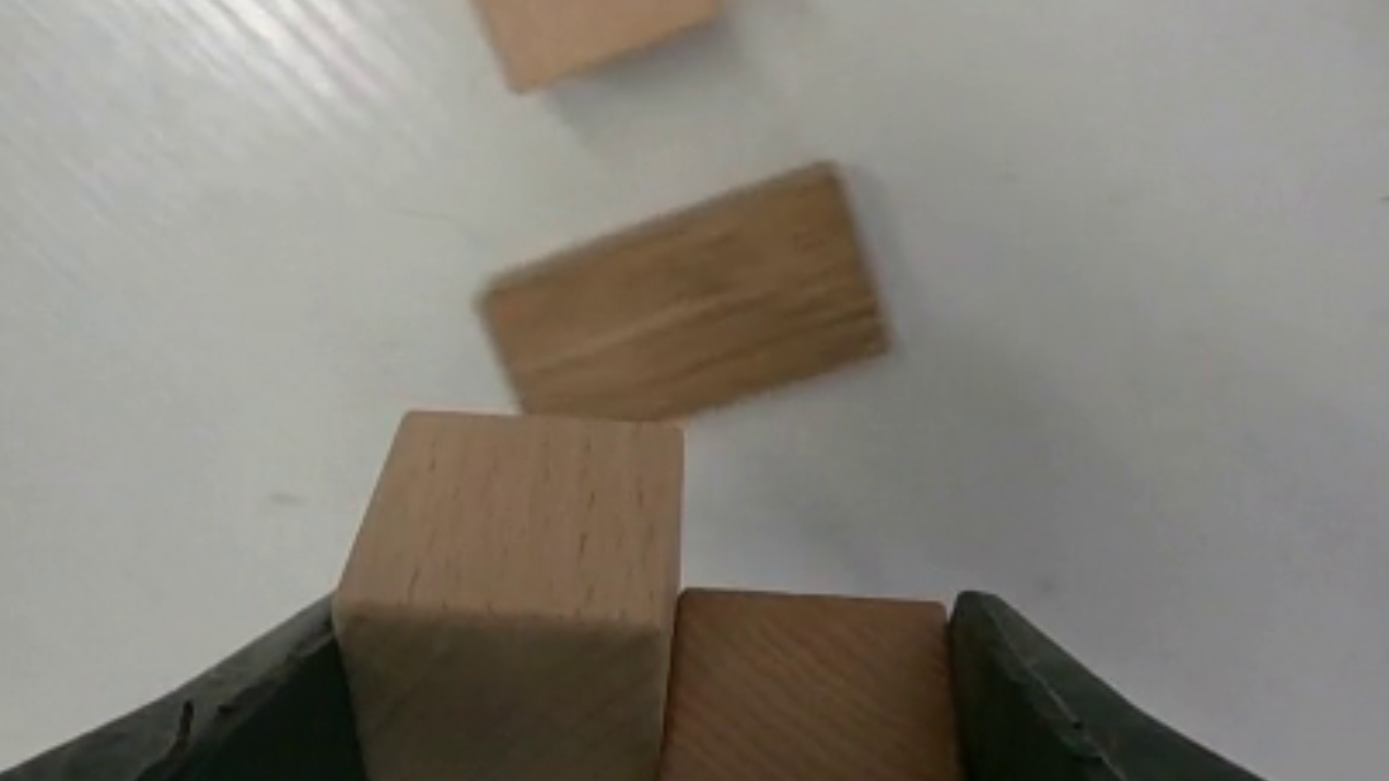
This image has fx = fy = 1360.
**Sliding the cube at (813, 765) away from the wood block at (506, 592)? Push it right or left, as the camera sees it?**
Right

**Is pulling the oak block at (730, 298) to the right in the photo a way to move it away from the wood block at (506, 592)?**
Yes

